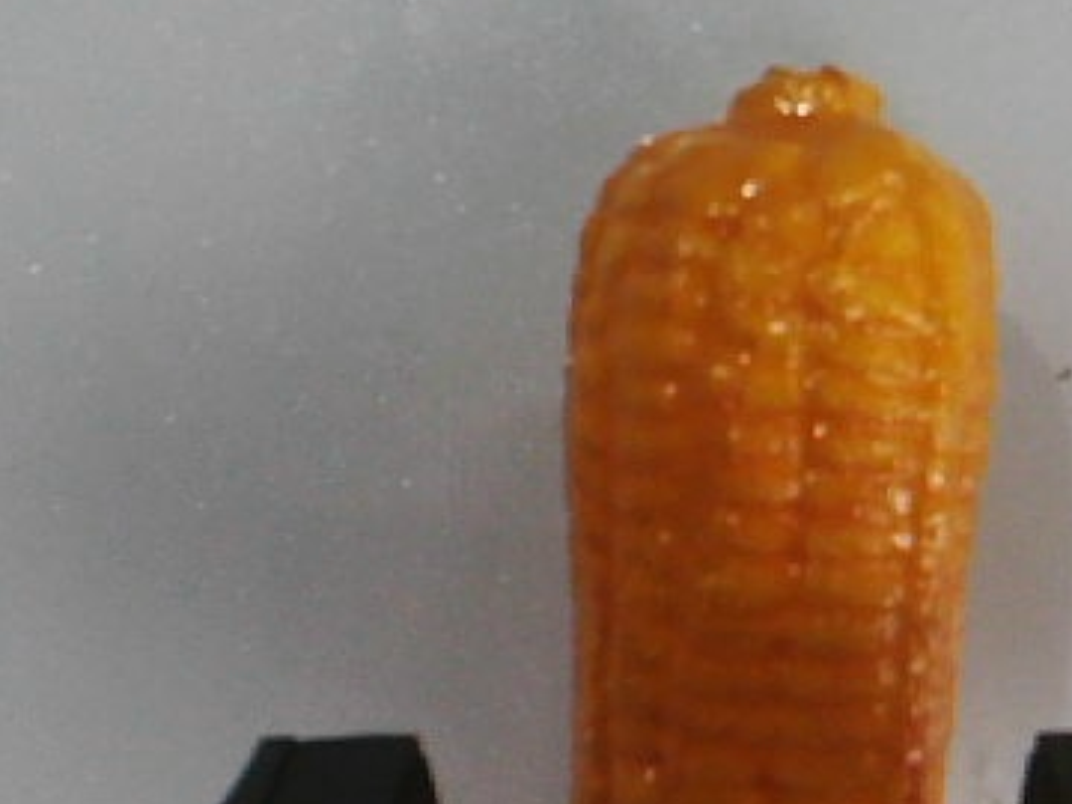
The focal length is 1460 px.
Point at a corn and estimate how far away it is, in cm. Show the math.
Location: (784, 272)
Edges: (576, 635), (957, 635)
Apparent size = 957 − 576 = 381 px
Physical size ≈ 3.7 cm
Depth = focal length × physical size / apparent size = 1460 × 3.7 / 381 = 14.2 cm
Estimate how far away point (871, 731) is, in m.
0.137
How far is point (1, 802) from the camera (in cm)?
19.3
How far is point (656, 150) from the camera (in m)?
0.148
